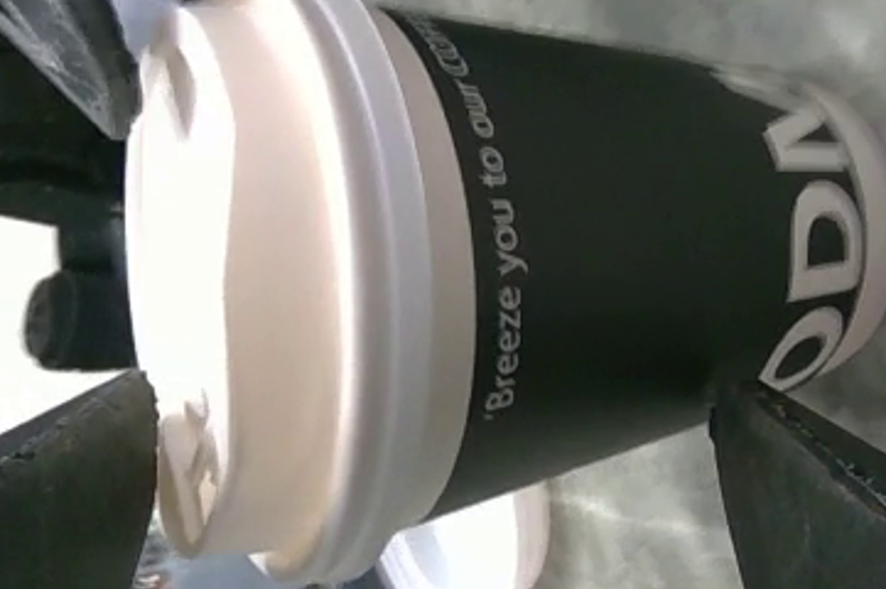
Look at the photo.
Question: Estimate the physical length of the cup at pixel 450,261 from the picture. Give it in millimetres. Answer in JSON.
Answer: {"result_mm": 113}

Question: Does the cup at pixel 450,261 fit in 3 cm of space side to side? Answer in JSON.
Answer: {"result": false}

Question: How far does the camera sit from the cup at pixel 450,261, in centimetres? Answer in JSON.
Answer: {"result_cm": 11.5}

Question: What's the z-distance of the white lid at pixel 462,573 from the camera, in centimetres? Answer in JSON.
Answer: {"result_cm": 31.8}

